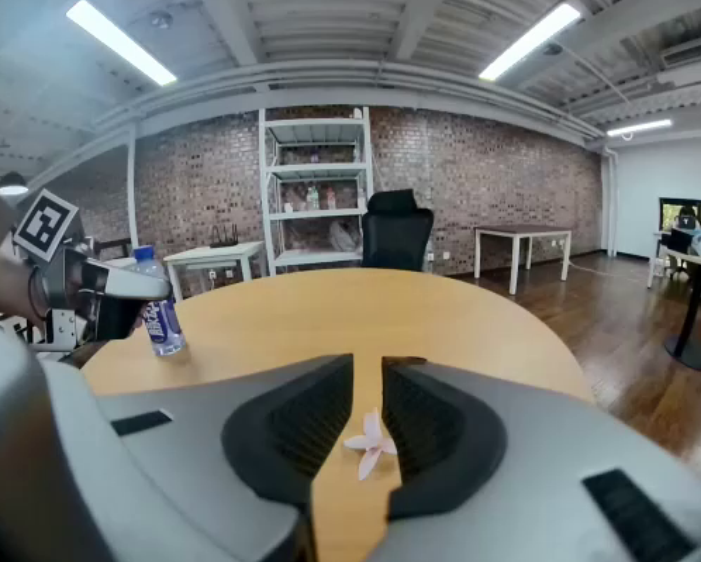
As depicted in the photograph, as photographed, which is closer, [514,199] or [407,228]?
[407,228]

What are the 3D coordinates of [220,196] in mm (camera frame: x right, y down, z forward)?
(-1528, -938, 2156)

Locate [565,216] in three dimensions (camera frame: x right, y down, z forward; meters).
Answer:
(3.715, -1.024, 2.535)

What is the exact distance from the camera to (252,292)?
2.376 ft

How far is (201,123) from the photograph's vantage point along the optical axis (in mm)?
1867

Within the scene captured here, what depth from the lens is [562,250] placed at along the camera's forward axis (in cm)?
269.2

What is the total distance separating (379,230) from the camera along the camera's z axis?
1354 mm

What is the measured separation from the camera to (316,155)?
2.09m

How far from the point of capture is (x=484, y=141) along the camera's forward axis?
7.079 ft

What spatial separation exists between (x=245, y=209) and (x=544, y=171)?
171.46 inches

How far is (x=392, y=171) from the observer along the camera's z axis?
2222mm

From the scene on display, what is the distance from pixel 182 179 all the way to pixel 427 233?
280.6 cm

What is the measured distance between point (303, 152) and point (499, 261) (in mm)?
3025

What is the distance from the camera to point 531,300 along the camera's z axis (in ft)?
5.57

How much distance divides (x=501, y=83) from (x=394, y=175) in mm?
1873

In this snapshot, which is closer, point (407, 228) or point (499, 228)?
point (407, 228)

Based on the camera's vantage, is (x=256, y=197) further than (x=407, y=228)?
Yes

